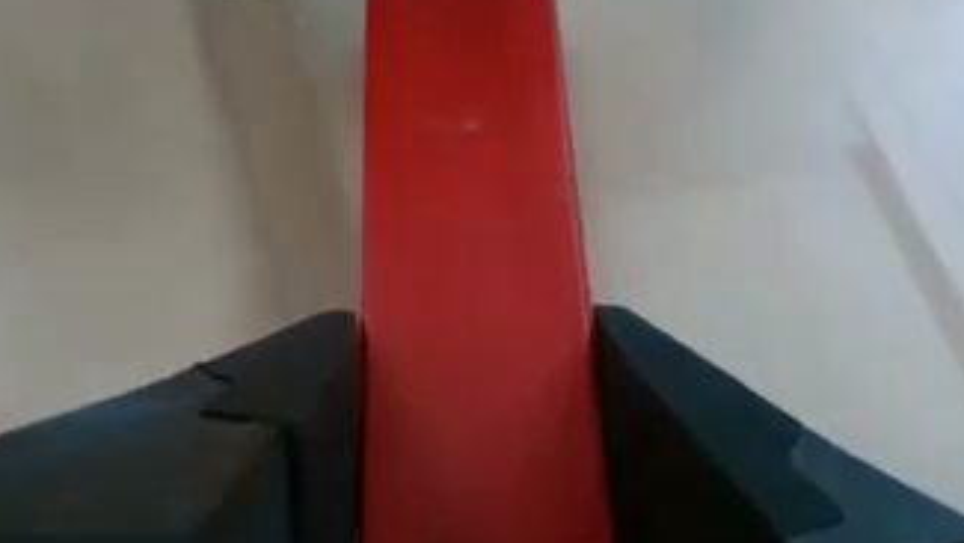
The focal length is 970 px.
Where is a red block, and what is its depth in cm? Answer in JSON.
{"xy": [487, 485], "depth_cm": 9.2}
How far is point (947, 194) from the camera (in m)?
0.128
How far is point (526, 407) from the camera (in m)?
0.096
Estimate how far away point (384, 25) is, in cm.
12.1
